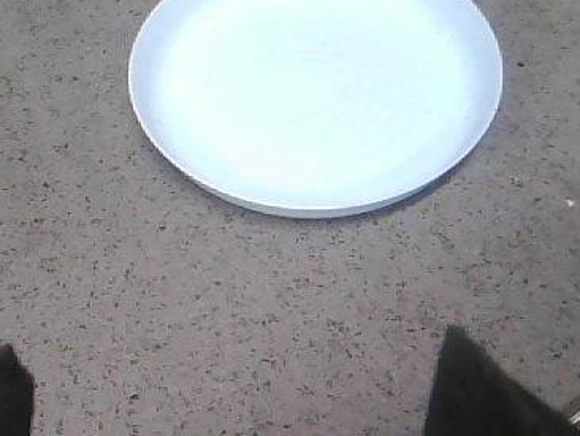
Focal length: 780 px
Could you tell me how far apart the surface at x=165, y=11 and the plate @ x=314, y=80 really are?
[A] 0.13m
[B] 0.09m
[B]
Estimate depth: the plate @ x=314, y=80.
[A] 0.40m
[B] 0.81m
[A]
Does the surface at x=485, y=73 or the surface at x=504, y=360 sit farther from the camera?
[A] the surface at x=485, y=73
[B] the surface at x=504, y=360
[A]
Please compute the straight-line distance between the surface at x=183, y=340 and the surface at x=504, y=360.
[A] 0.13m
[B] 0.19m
[A]
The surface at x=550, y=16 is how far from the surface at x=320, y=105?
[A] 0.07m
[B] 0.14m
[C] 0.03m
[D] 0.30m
[B]
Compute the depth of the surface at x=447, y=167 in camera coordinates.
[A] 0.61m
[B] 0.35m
[B]
